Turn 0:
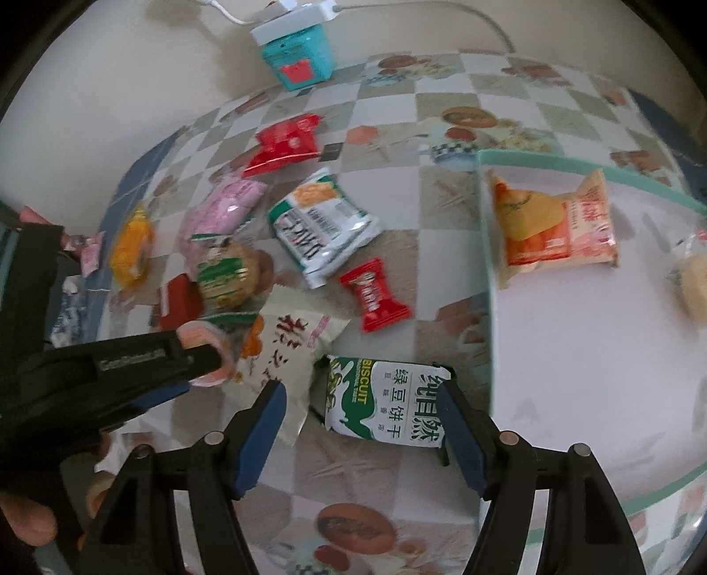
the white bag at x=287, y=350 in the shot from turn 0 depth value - 15.3 cm
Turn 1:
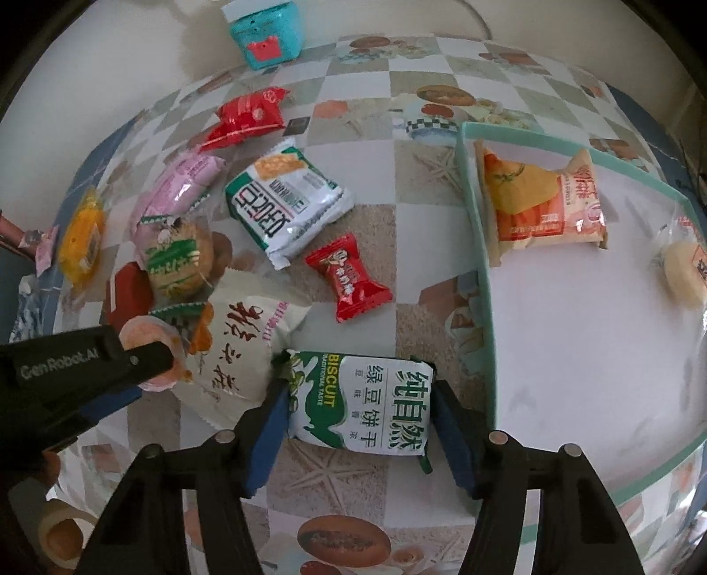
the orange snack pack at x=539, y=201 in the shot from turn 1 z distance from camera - 10.3 cm
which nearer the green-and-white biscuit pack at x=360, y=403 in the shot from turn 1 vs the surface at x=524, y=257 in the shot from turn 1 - the green-and-white biscuit pack at x=360, y=403 in the shot from turn 1
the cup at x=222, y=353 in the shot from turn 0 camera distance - 16.4 cm
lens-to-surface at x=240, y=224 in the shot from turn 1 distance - 16.5 cm
